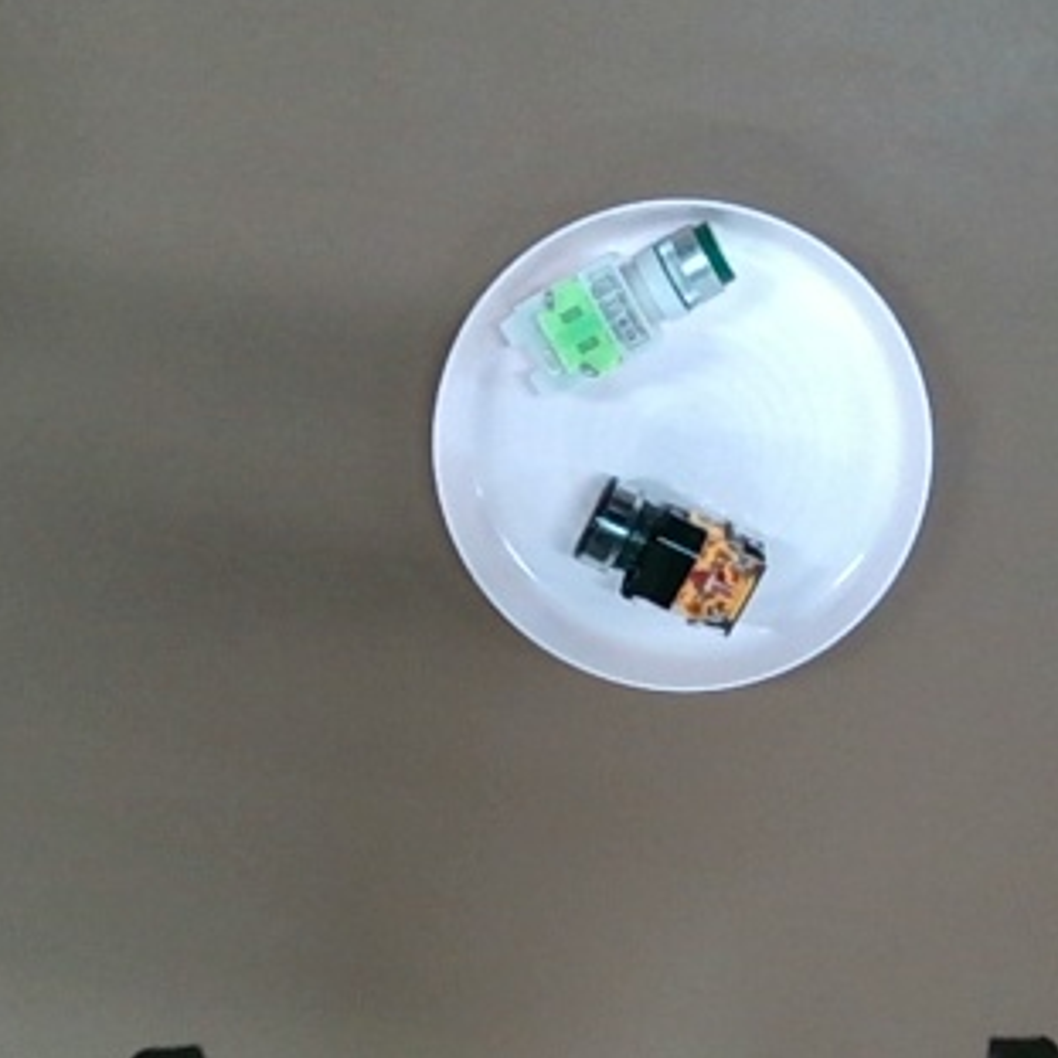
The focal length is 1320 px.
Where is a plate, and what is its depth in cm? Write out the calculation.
Location: (770, 409)
Endpoints: (433, 445), (930, 445)
Apparent span = 930 - 433 = 497 px
Real span ~ 18.4 cm
Distance from the camera = focal length * real span / apparent span = 1320 * 18.4 / 497 = 48.9 cm
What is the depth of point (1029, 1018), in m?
0.57
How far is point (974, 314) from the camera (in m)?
0.48
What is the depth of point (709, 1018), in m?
0.58
